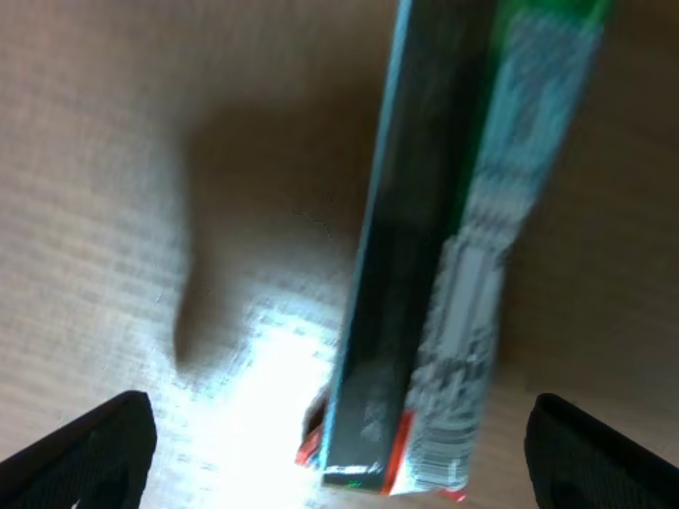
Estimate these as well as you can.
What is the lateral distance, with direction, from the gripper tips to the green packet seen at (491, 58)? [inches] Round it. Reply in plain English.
Just about 1 in to the right.
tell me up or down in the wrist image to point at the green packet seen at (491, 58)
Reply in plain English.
Nudge it up.
